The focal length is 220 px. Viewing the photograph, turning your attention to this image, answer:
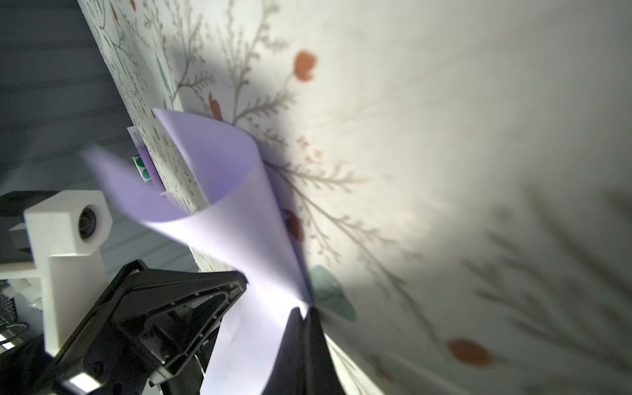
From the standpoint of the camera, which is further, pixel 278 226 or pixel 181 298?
pixel 181 298

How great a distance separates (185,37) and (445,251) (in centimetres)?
10.4

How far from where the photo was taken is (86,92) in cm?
42.5

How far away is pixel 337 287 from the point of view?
0.223ft

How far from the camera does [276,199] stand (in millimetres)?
76

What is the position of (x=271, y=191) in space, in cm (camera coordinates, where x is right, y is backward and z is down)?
(-1.2, -7.4, -0.1)

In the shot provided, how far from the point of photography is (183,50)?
9.0 centimetres

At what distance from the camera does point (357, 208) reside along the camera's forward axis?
4.9 centimetres

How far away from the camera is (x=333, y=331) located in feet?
0.274

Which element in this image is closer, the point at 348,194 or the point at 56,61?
the point at 348,194

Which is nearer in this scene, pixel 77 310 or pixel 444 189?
pixel 444 189

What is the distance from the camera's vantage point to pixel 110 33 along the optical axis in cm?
21.6

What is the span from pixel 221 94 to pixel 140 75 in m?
0.159

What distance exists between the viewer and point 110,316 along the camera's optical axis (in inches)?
5.21

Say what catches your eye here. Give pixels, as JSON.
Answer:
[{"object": "curved sheet", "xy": [239, 219]}]

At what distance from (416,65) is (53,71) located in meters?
0.620

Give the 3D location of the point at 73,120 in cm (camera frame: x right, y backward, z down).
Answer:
(-45.1, -42.8, -13.3)

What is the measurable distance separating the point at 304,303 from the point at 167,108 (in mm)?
148
